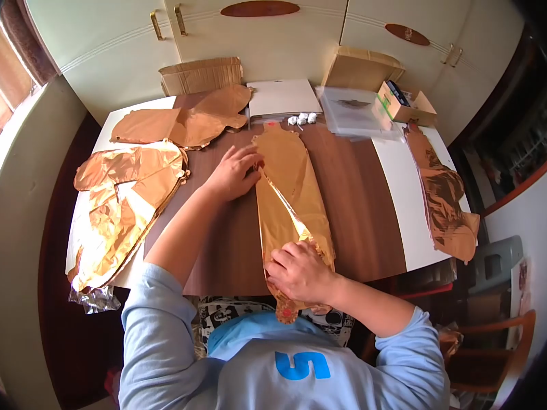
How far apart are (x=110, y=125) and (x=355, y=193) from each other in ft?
2.51

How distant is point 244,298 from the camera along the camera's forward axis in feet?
1.93

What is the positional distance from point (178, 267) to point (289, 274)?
170mm

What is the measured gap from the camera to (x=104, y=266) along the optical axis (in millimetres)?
332

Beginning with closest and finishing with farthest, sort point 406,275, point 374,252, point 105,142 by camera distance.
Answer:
point 374,252 → point 105,142 → point 406,275

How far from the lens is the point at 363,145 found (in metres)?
0.49

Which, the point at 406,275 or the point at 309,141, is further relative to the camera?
the point at 406,275

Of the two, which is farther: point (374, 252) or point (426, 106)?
point (426, 106)

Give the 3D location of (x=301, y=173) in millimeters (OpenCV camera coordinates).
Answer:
(61, -68, 446)

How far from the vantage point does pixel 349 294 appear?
12.05 inches

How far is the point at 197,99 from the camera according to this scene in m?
0.55

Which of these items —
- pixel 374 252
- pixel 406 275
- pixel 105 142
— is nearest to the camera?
pixel 374 252

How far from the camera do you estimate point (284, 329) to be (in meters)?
0.43

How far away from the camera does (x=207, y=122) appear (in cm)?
49.1

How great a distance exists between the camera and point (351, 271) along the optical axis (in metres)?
0.38

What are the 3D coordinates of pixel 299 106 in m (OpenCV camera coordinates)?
(0.075, -0.266, 0.525)

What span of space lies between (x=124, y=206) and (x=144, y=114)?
32.2cm

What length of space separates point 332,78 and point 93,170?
0.78 metres

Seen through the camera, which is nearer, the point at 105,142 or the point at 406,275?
the point at 105,142

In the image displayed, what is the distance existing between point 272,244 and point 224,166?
0.17m

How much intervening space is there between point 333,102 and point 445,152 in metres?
0.43

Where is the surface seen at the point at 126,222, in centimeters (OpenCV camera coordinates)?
(-32.1, 4.2, 37.9)

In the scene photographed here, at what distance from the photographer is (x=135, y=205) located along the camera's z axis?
15.66 inches
